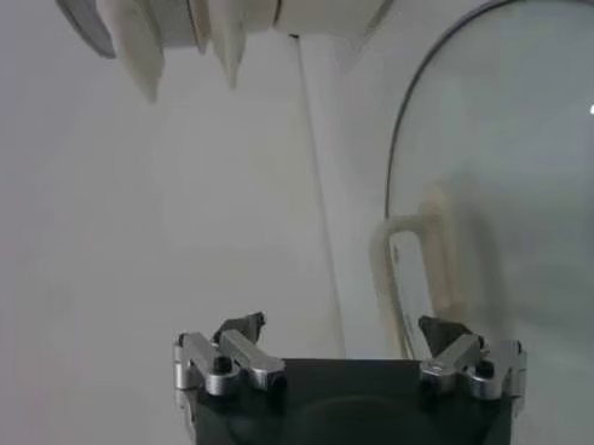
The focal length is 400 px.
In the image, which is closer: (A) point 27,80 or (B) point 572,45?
(B) point 572,45

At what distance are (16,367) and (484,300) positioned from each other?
620 mm

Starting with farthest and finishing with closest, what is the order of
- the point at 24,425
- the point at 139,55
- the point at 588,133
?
the point at 24,425
the point at 139,55
the point at 588,133

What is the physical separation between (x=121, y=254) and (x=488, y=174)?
517 mm

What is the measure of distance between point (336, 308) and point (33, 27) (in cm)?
59.0

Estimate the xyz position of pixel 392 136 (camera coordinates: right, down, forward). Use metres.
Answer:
(0.084, -0.075, 0.344)

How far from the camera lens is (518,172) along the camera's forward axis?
203mm

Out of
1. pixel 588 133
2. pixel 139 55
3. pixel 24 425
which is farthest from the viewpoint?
pixel 24 425

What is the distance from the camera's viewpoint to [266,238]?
0.606 metres

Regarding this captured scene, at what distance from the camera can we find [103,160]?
1.932 ft

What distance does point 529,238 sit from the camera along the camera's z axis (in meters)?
0.203

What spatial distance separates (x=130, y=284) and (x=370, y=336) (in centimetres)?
35.0

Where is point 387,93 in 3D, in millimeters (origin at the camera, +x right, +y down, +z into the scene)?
(79, -111, 341)

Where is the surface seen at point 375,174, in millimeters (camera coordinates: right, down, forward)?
(79, -48, 397)

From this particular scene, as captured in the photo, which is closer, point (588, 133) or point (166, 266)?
point (588, 133)

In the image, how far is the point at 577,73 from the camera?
16.1 centimetres

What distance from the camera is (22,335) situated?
575 millimetres

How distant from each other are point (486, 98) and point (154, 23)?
0.641 feet

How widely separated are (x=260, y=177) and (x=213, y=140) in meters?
0.087

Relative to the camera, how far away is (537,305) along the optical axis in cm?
20.4

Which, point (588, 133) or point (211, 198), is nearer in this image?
point (588, 133)

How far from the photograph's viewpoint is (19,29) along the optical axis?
582 mm

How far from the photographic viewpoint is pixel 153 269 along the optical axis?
592 millimetres
